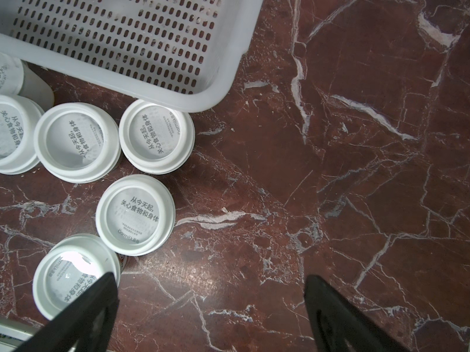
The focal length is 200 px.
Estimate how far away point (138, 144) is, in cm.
19.3
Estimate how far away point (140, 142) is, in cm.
19.5
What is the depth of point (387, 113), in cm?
27.5
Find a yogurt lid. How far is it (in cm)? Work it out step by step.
Pixel: (157, 131)
Opposite edges: (119, 129), (191, 150)
Apparent span = √((191 − 119)² + (150 − 129)²) = 75 px
Real span ≈ 6.8 cm
Depth = focal length × real span / apparent span = 200 × 6.8 / 75 = 18.1 cm
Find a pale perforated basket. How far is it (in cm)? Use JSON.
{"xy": [161, 50], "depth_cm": 26.4}
